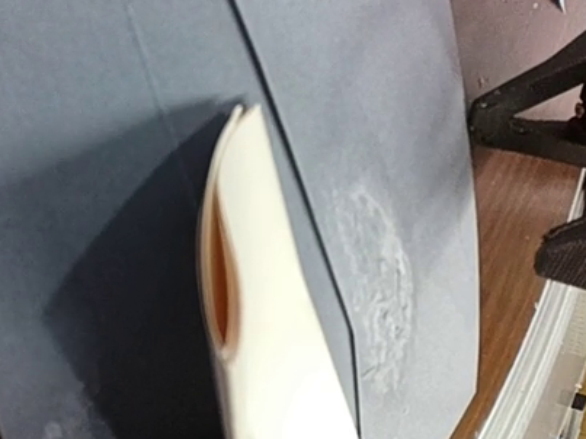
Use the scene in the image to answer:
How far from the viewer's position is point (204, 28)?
7.4cm

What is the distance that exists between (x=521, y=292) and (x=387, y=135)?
0.181m

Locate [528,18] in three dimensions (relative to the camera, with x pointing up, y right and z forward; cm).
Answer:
(9.9, 12.0, 21.3)

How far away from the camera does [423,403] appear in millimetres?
166

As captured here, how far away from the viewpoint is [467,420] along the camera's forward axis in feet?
0.718

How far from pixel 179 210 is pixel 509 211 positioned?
0.586 ft

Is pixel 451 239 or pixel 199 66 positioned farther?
pixel 451 239

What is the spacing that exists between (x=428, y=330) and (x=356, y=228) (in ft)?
0.203

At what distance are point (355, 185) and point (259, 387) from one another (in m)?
0.049

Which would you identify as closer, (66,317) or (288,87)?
(66,317)

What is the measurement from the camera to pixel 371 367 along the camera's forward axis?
5.06 inches

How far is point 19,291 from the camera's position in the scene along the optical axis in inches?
2.25

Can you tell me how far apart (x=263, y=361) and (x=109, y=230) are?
0.134 feet

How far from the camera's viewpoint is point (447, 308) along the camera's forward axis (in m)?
0.165

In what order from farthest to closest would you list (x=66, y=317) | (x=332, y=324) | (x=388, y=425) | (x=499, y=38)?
1. (x=499, y=38)
2. (x=388, y=425)
3. (x=332, y=324)
4. (x=66, y=317)

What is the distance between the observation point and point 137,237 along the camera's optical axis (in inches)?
2.78

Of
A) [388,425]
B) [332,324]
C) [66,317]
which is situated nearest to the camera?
[66,317]

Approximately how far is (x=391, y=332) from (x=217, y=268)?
2.93 inches

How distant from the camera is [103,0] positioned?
0.198ft

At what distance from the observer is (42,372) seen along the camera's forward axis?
6.1 centimetres

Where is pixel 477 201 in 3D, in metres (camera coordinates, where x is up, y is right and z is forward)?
(0.007, 0.069, 0.174)

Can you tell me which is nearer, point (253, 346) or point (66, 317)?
point (66, 317)

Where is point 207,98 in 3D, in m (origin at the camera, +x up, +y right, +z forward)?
(0.020, -0.014, 0.076)
